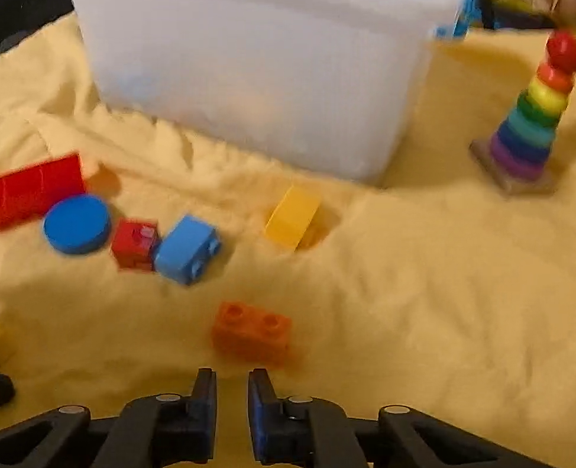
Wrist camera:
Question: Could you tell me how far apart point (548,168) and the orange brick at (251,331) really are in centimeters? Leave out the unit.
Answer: 29.5

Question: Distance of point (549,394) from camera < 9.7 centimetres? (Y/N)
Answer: N

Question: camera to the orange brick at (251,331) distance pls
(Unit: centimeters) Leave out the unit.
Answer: 17.7

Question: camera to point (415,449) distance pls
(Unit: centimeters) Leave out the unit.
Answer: 7.2

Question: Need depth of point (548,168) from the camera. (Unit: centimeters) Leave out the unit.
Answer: 32.4

